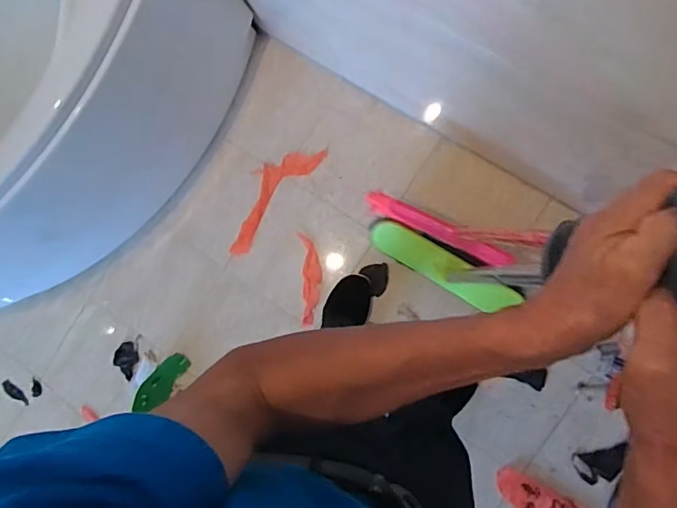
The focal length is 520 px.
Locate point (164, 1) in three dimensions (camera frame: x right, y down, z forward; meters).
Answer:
(-0.336, -0.488, 0.978)

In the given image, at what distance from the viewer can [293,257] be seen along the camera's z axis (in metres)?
1.343

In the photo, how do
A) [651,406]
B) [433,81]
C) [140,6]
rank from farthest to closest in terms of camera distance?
[433,81], [140,6], [651,406]

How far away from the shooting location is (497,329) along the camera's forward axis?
1.053 feet

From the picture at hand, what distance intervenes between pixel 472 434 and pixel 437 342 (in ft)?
3.275

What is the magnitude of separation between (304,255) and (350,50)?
1.681 feet

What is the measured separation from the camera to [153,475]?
242mm

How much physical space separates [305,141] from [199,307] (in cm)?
52.5

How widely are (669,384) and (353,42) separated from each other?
1.041m

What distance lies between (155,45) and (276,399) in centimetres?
93.8

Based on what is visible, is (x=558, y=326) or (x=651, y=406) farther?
(x=558, y=326)

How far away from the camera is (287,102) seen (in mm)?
1377

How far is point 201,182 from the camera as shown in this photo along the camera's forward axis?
140.7 centimetres

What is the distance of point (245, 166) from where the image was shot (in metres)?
1.384

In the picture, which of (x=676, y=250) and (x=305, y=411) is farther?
(x=305, y=411)

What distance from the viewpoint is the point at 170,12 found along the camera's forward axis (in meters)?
1.012

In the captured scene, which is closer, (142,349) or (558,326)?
(558,326)

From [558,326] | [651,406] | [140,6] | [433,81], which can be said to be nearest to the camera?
[651,406]

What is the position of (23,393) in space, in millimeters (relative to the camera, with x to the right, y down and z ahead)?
(-810, 359, 1287)

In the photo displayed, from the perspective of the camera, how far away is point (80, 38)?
2.967ft

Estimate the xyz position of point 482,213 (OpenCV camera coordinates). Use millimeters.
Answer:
(348, -99, 1276)

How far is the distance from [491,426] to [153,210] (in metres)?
1.036

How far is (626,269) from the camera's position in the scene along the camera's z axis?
0.279 metres
